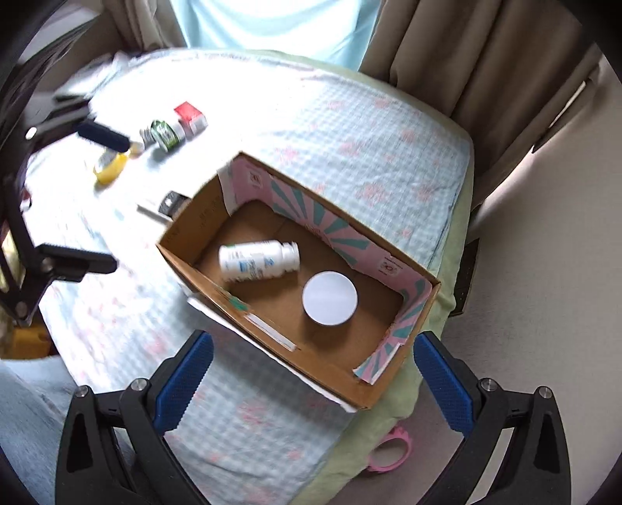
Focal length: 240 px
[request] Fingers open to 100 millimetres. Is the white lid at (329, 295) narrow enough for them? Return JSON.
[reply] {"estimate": true}
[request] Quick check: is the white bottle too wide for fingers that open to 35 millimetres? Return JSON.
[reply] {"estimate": true}
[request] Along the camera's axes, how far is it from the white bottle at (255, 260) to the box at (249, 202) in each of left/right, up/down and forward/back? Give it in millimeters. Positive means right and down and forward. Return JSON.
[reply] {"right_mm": -30, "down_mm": -96, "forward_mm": 70}
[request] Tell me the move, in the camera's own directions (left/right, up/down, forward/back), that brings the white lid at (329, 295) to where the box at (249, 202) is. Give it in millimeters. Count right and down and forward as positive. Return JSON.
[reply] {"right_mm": -125, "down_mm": -141, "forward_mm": 73}
